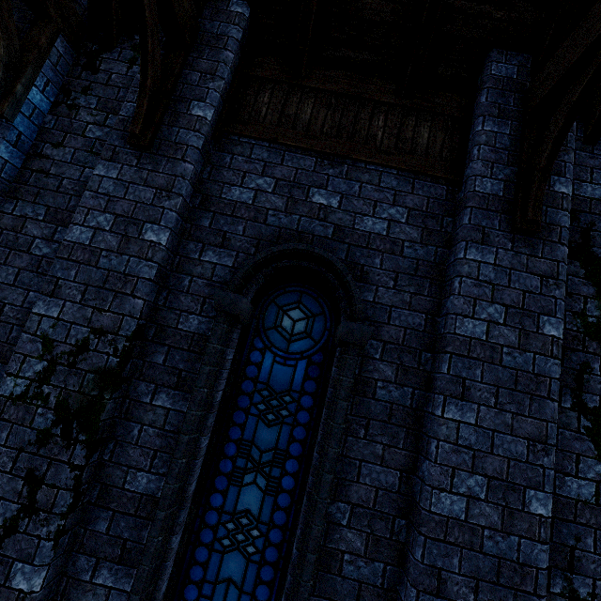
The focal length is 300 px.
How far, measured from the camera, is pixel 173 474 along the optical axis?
2512 mm

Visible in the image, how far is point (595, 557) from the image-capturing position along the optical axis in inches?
103

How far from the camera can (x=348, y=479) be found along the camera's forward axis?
9.02 feet

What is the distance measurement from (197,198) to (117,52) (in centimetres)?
235

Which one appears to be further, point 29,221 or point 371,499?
point 29,221

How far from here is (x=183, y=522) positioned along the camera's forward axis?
9.00 feet

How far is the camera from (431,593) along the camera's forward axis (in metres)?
2.32

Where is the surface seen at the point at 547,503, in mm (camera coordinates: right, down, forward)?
(2018, 1658, 2451)

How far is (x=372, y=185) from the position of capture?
338cm

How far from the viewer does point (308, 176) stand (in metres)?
3.41

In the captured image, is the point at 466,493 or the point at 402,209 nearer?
the point at 466,493

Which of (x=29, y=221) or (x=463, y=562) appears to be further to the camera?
(x=29, y=221)

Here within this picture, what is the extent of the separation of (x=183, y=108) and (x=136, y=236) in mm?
1526

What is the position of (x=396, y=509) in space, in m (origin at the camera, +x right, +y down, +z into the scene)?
(0.86, 1.88, 2.70)

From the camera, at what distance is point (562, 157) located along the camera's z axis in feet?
10.3

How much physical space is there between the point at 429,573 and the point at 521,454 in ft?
3.95

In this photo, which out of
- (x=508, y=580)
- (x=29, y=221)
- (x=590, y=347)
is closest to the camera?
(x=508, y=580)

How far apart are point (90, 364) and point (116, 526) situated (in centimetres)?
145

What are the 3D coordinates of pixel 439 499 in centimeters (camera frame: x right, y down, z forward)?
(113, 163, 246)

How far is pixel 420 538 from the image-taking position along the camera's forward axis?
242 cm

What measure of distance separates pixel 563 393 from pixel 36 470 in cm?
480

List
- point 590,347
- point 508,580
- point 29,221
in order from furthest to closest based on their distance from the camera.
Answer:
point 29,221
point 590,347
point 508,580

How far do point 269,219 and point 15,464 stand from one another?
124 inches
